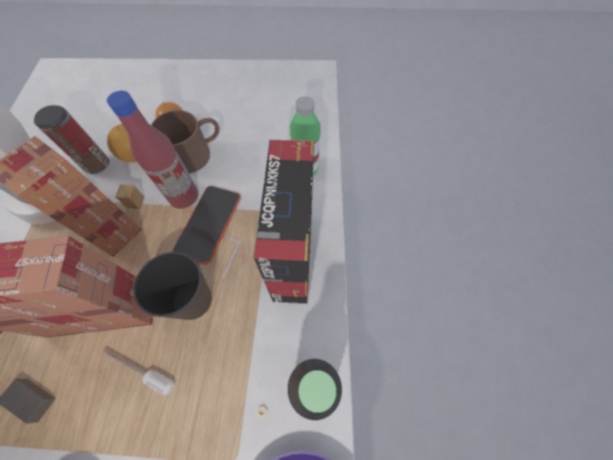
Operator: Range to the bottle at (314, 389) in centimetres? Just the number.
Robot: 25.2
Operator: Estimate depth: the block at (129, 196). Measure in centimetres. Just the number.
Robot: 55.5
Operator: How far does the spot at pixel (168, 260) sit from the spot at pixel (292, 285) in centimetres? Just the number.
Robot: 19.0
Operator: What's the difference between how far the phone at (208, 224) is and how far the spot at pixel (49, 177) is from the camera in centimetres? Just the number.
Robot: 18.2
Operator: Could you work out the distance between the box at (286, 220) and the phone at (208, 224) in centimetres? Just the number.
Robot: 27.1
Operator: Depth estimate for the box at (286, 220), please. Measure in centimetres. Just the number.
Robot: 34.6
Operator: Can you tell how much farther the camera is from the spot at pixel (582, 342) than from the spot at pixel (168, 260) in centimetres? Just the number.
Robot: 84.5
